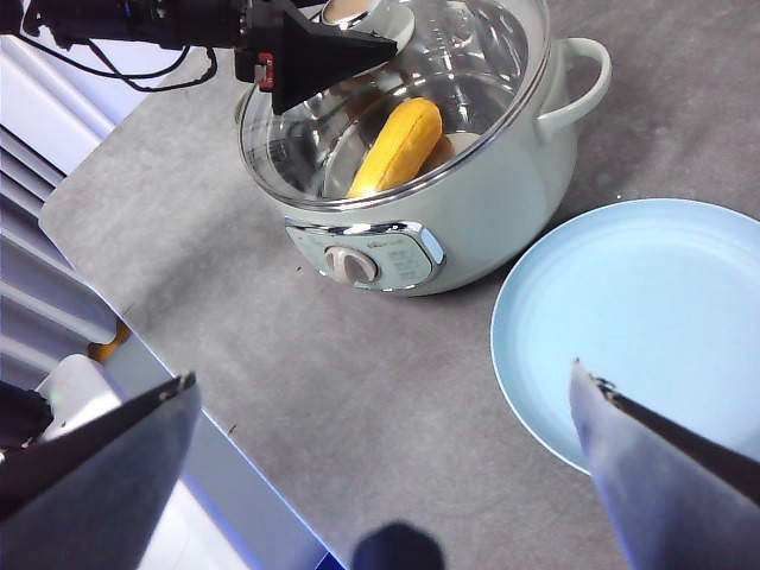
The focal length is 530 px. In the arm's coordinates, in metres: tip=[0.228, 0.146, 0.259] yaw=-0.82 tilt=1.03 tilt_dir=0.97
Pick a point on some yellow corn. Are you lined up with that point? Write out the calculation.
Yellow corn: at (394, 145)
Spot straight below the gripper: (523, 554)
Error right in the image ≈ -0.049 m
Error up in the image ≈ 0.278 m
Image right, in the arm's axes = (cos(yaw), sin(yaw)) = (cos(-0.82), sin(-0.82)) = (0.682, -0.731)
Image up, in the arm's axes = (-sin(yaw), cos(yaw)) = (0.731, 0.682)
Move = error right * image right + error up * image up = -0.049 * (0.682, -0.731) + 0.278 * (0.731, 0.682) = (0.170, 0.225) m
Goal = tip + move = (0.228, 0.146) + (0.170, 0.225) = (0.398, 0.371) m
Distance to move = sqrt(0.170^2 + 0.225^2) = 0.282 m
Lined up (within 0.02 m)? 0.282 >= 0.02, so no
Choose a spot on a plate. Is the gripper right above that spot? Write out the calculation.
Plate: at (646, 322)
Spot straight below the gripper: (523, 554)
Error right in the image ≈ 0.102 m
Error up in the image ≈ 0.132 m
Image right, in the arm's axes = (cos(yaw), sin(yaw)) = (cos(-0.82), sin(-0.82)) = (0.682, -0.731)
Image up, in the arm's axes = (-sin(yaw), cos(yaw)) = (0.731, 0.682)
Move = error right * image right + error up * image up = 0.102 * (0.682, -0.731) + 0.132 * (0.731, 0.682) = (0.166, 0.015) m
Goal = tip + move = (0.228, 0.146) + (0.166, 0.015) = (0.394, 0.161) m
Distance to move = sqrt(0.166^2 + 0.015^2) = 0.167 m
Lined up (within 0.02 m)? 0.167 >= 0.02, so no
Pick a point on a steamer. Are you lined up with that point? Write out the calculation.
Steamer: at (499, 202)
Spot straight below the gripper: (523, 554)
Error right in the image ≈ 0.025 m (measured parallel to the ground, though from here the point appears left of the landing spot)
Error up in the image ≈ 0.193 m
Image right, in the arm's axes = (cos(yaw), sin(yaw)) = (cos(-0.82), sin(-0.82)) = (0.682, -0.731)
Image up, in the arm's axes = (-sin(yaw), cos(yaw)) = (0.731, 0.682)
Move = error right * image right + error up * image up = 0.025 * (0.682, -0.731) + 0.193 * (0.731, 0.682) = (0.158, 0.113) m
Goal = tip + move = (0.228, 0.146) + (0.158, 0.113) = (0.386, 0.259) m
Distance to move = sqrt(0.158^2 + 0.113^2) = 0.194 m
Lined up (within 0.02 m)? 0.194 >= 0.02, so no
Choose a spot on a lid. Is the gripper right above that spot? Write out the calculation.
Lid: at (474, 61)
Spot straight below the gripper: (523, 554)
Error right in the image ≈ 0.023 m (measured parallel to the ground, though from here the point appears left of the landing spot)
Error up in the image ≈ 0.344 m
Image right, in the arm's axes = (cos(yaw), sin(yaw)) = (cos(-0.82), sin(-0.82)) = (0.682, -0.731)
Image up, in the arm's axes = (-sin(yaw), cos(yaw)) = (0.731, 0.682)
Move = error right * image right + error up * image up = 0.023 * (0.682, -0.731) + 0.344 * (0.731, 0.682) = (0.267, 0.218) m
Goal = tip + move = (0.228, 0.146) + (0.267, 0.218) = (0.495, 0.364) m
Distance to move = sqrt(0.267^2 + 0.218^2) = 0.345 m
Lined up (within 0.02 m)? 0.345 >= 0.02, so no
